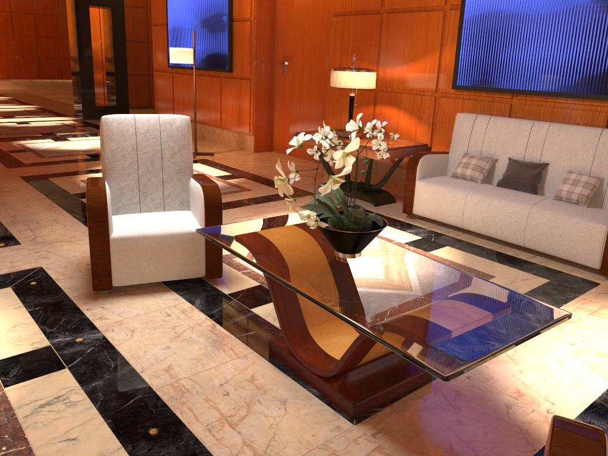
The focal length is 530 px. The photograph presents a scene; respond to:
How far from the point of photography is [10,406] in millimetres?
2024

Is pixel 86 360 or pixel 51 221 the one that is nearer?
pixel 86 360

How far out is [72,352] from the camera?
7.88 feet

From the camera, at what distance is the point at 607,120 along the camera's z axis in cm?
404

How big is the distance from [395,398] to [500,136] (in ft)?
9.58

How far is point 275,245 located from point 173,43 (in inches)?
293

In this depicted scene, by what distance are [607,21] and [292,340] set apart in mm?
3390

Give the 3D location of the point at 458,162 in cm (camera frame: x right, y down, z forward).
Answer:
(138, -40, 471)

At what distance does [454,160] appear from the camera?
4.75m

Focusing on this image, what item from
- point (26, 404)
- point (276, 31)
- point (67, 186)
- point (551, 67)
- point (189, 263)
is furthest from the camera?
point (276, 31)

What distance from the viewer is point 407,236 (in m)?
4.24

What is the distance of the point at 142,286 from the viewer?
3.12 meters

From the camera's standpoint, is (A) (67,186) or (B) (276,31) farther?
(B) (276,31)

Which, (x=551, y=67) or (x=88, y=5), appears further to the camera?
(x=88, y=5)

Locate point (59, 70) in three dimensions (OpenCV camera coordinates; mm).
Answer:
(-9720, -5398, 20880)

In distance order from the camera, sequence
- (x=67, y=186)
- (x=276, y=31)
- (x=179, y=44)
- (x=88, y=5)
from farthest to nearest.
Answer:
(x=88, y=5)
(x=179, y=44)
(x=276, y=31)
(x=67, y=186)

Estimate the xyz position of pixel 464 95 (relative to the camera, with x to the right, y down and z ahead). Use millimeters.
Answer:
(1513, -1046, 4955)

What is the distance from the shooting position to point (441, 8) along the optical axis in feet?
16.4

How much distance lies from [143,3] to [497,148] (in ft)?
36.5

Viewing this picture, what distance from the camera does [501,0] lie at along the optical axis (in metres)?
4.48

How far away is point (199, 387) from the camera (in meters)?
2.19

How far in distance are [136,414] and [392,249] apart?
4.25 ft

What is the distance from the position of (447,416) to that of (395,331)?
618mm
